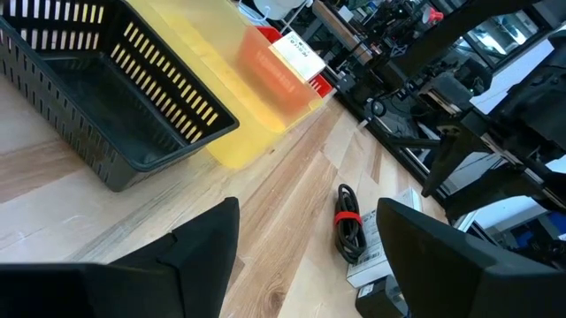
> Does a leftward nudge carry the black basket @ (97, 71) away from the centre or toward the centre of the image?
away from the centre
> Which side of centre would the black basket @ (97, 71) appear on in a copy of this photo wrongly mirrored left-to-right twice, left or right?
left
